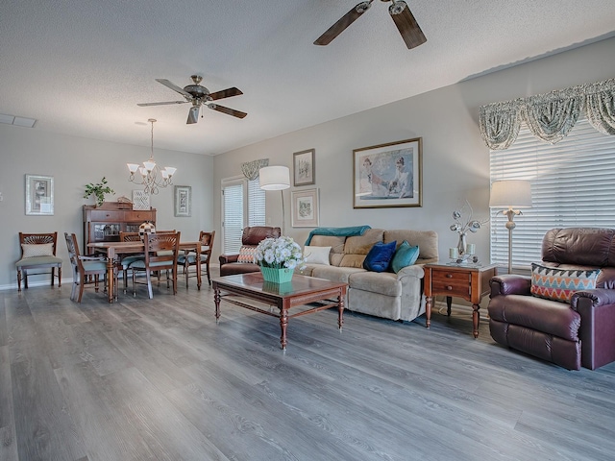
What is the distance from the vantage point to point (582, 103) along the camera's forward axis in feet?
9.95

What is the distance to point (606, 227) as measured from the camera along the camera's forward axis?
303 centimetres

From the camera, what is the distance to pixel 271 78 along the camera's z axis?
376 cm

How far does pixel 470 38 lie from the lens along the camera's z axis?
295 cm

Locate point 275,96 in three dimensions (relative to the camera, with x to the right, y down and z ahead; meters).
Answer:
(-0.42, -1.77, 4.32)

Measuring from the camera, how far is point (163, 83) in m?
3.22

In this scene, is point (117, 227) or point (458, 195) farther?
point (117, 227)

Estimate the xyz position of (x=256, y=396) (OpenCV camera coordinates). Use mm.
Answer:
(-319, 1027, 2029)

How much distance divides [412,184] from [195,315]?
125 inches

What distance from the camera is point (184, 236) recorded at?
7609 millimetres

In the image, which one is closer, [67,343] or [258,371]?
[258,371]

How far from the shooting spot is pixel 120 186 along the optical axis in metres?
6.62

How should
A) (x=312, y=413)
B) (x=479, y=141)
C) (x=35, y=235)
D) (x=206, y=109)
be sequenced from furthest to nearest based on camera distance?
(x=35, y=235), (x=206, y=109), (x=479, y=141), (x=312, y=413)

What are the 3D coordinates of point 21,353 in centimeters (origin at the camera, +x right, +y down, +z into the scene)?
(-236, 102, 270)

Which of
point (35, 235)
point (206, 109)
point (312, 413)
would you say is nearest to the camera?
point (312, 413)

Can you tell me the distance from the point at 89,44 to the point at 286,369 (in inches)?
132

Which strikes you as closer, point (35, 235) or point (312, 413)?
point (312, 413)

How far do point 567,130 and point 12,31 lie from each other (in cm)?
506

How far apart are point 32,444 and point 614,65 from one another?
5.00 meters

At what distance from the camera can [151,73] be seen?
11.8ft

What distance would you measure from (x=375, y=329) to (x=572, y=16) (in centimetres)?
316

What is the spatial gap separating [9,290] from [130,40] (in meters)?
4.83

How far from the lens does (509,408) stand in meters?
1.89
